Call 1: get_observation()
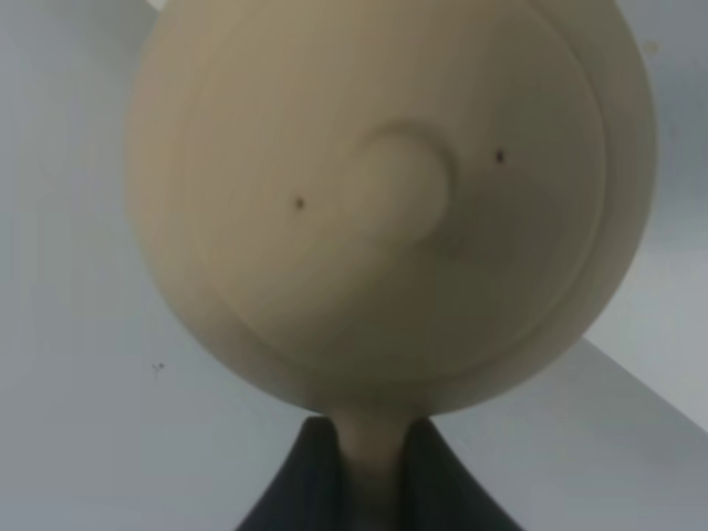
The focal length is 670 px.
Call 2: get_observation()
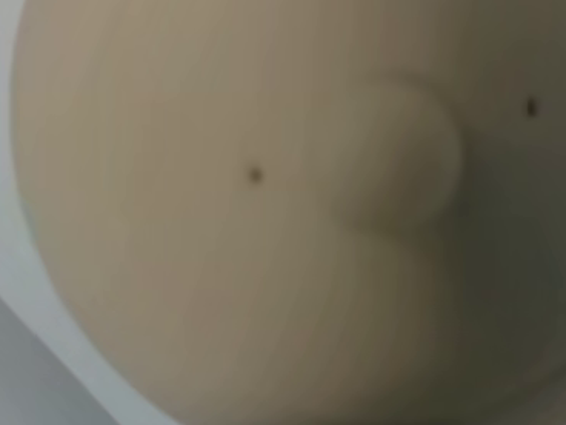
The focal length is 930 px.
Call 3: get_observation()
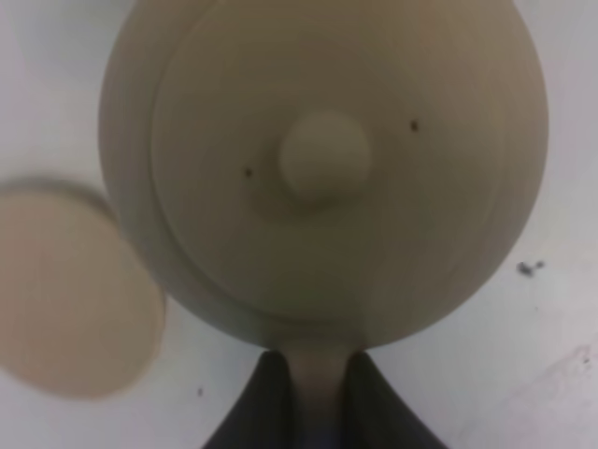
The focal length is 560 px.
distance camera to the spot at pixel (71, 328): 0.268 meters
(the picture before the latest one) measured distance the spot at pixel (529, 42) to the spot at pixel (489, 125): 0.009 meters
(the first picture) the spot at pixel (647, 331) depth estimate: 0.259 meters
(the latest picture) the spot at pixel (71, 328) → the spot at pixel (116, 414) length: 0.055 meters
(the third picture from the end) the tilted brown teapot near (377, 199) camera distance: 0.094 meters
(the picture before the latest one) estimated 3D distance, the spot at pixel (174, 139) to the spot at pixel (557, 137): 0.040 meters
